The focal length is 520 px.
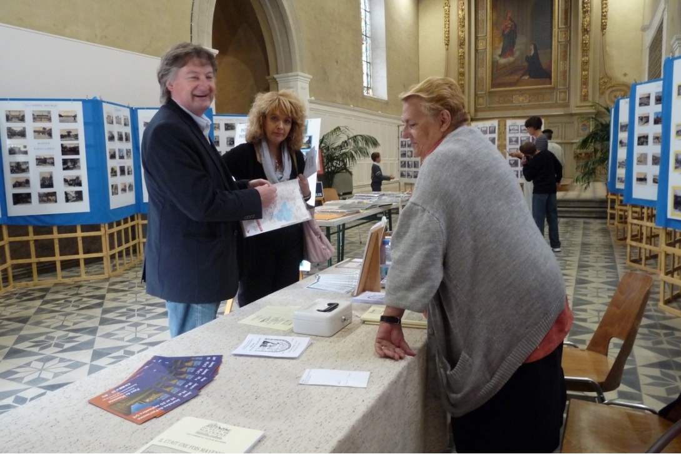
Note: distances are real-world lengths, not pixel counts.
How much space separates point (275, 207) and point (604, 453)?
152 centimetres

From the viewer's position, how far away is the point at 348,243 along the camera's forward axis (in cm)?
851

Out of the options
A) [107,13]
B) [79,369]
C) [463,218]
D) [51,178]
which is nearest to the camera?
[463,218]

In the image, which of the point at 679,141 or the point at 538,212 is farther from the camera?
the point at 538,212

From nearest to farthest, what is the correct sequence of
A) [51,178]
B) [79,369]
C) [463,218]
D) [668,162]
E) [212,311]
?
[463,218], [212,311], [79,369], [668,162], [51,178]

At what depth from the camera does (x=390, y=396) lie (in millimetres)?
1441

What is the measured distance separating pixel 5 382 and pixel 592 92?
56.2 ft

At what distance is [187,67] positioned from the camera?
74.9 inches

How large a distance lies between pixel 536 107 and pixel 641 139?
41.0 feet

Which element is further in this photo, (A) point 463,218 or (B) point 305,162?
(B) point 305,162

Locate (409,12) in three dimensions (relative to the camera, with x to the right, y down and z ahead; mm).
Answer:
(2298, -7155, 17234)

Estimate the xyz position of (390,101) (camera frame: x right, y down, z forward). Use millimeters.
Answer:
(1548, -3864, 15930)

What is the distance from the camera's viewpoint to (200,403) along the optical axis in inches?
52.9

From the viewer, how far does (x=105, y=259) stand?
620 cm

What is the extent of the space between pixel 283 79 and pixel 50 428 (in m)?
10.3

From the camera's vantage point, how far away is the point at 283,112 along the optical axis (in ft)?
8.25

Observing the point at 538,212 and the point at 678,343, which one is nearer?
the point at 678,343

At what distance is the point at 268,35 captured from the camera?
10688 millimetres

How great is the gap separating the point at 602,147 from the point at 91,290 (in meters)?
11.0

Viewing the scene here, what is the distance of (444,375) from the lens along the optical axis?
1.60 metres

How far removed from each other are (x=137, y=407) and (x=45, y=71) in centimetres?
605

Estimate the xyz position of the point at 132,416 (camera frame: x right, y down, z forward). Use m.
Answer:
(-0.51, 0.46, 1.27)

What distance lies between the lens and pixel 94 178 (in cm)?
582
